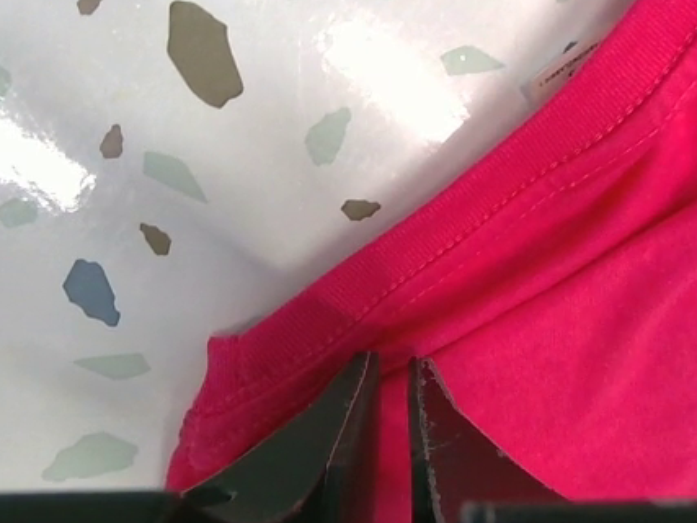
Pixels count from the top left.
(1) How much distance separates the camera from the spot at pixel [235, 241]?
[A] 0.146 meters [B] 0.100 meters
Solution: A
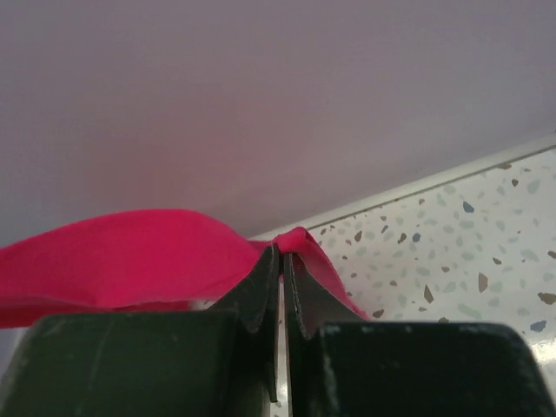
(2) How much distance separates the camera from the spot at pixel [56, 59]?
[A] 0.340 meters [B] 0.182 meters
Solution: A
